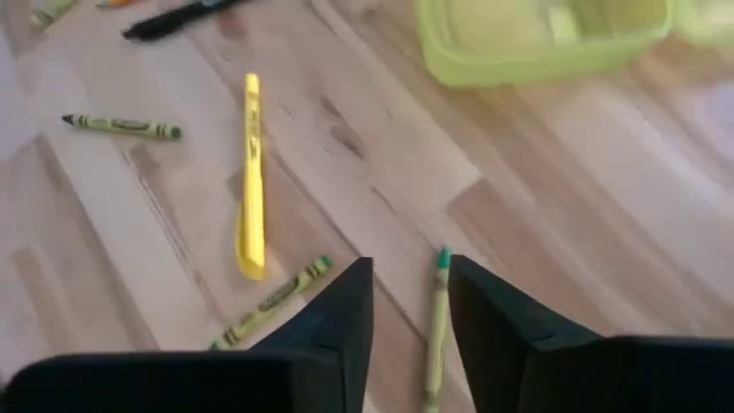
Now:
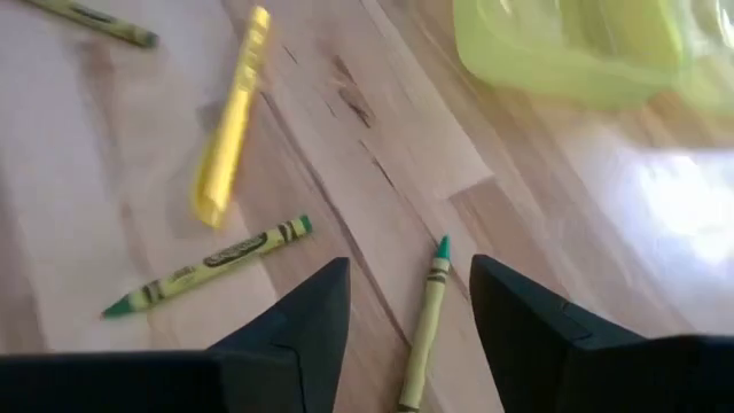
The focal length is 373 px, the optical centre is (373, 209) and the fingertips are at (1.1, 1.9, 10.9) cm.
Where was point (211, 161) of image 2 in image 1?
[244, 228]
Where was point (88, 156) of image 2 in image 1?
[162, 241]
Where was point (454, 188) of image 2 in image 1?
[447, 197]
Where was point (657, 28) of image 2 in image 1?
out of view
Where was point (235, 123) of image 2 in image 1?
[254, 190]
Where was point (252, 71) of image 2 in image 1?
[257, 139]
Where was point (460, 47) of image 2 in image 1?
[432, 68]
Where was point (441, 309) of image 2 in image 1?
[449, 310]
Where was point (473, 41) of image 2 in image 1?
[442, 65]
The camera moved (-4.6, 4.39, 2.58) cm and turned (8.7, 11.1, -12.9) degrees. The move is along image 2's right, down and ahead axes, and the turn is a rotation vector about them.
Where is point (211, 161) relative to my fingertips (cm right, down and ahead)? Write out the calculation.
Match in image 1: (244, 228)
Lens distortion: small
With the camera's turn undone = (244, 228) rotated by (-8.7, -11.1, 12.9) degrees = (146, 248)
Parallax in y = 248 - 161 = 87 px
Pixels from centre = 248 - 209 = 39 px
Depth = (focal length · move down - pixels from centre · move ahead) / parallax = (373 · 4.39 - 39 · 2.58) / 87 = (1637.47 - 100.62) / 87 = 1536.85 / 87 = 17.7 cm
Right of the camera = (x - centre x) · depth / focal length = (211 - 373) · 17.7 / 373 = -7.7 cm
Down from the camera = (y - centre y) · depth / focal length = (161 - 209) · 17.7 / 373 = -2.3 cm
From the fingertips = (right, down, depth) - fingertips = (-7.7, -2.3, 17.7) - (1.1, 1.9, 10.9) = (-8.8, -4.2, 6.8) cm
Between the fingers? no
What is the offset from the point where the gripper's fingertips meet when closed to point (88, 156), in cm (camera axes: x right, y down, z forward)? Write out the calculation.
Match in image 1: (162, 241)
Lens distortion: small
With the camera's turn undone = (162, 241) rotated by (-8.7, -11.1, 12.9) degrees = (40, 242)
Parallax in y = 242 - 156 = 86 px
Pixels from centre = 242 - 209 = 33 px
Depth = (focal length · move down - pixels from centre · move ahead) / parallax = (373 · 4.39 - 33 · 2.58) / 86 = (1637.47 - 85.14) / 86 = 1552.33 / 86 = 18.1 cm
Right of the camera ≈ -14.0 cm
Down from the camera ≈ -2.6 cm
From the fingertips = (right, down, depth) - fingertips = (-14.0, -2.6, 18.1) - (1.1, 1.9, 10.9) = (-15.1, -4.5, 7.2) cm
Between the fingers? no
